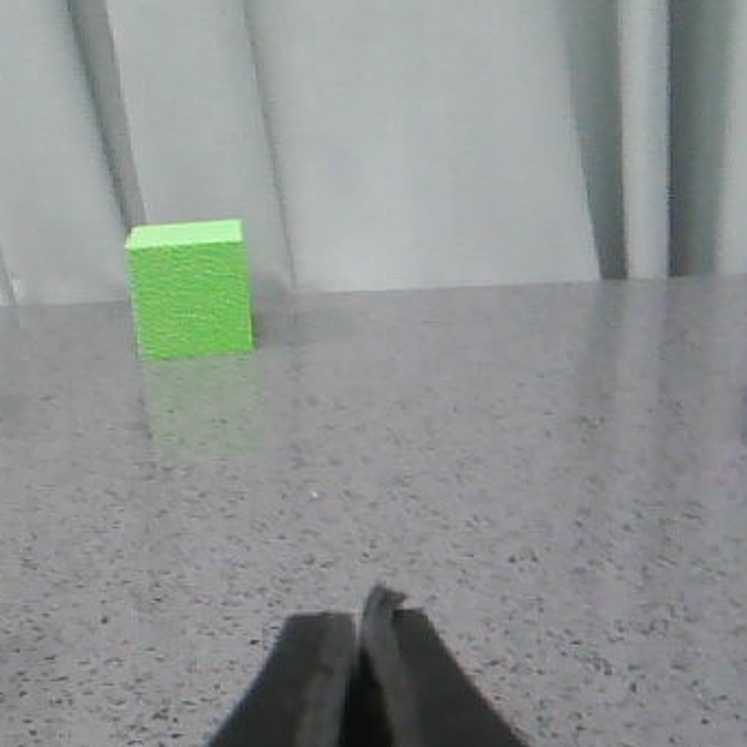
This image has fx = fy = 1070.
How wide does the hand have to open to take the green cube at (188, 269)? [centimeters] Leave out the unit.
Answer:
6.0
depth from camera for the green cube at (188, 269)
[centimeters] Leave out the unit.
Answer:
55.5
